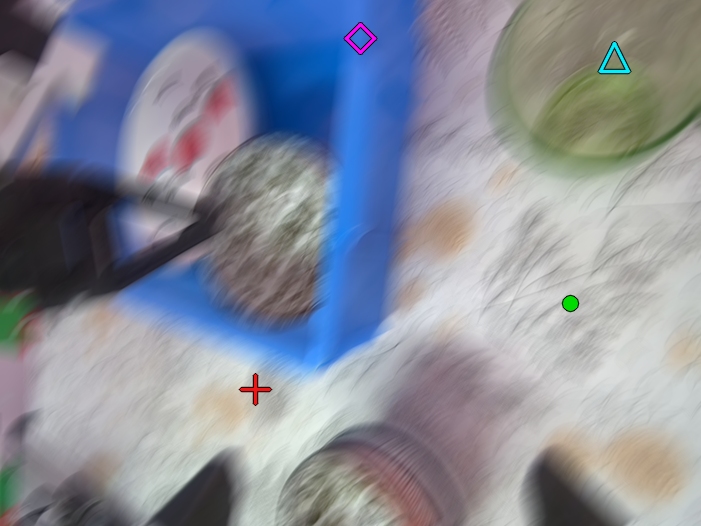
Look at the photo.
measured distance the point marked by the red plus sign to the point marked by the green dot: 300 millimetres
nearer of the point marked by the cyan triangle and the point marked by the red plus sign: the point marked by the cyan triangle
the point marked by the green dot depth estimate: 224 millimetres
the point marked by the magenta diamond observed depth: 196 millimetres
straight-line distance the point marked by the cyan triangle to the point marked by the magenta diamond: 152 millimetres
